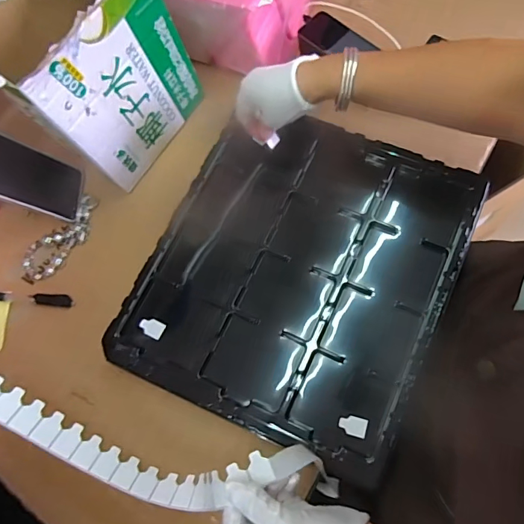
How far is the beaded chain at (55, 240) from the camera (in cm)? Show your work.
Edges: (98, 203), (22, 278)
Actual size ~ 13.7 cm
Size in the image = sqrt((98 - 22)**2 + (278 - 203)**2) = 107 px
Focal length ~ 440 px
Distance = focal length * actual size / size in the image = 440 * 13.7 / 107 = 56.3 cm
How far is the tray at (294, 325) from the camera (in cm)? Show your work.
Edges: (348, 130), (235, 423)
Actual size ~ 36.5 cm
Size in the image = sqrt((348 - 235)**2 + (423 - 130)**2) = 314 px
Distance = focal length * actual size / size in the image = 440 * 36.5 / 314 = 51.1 cm
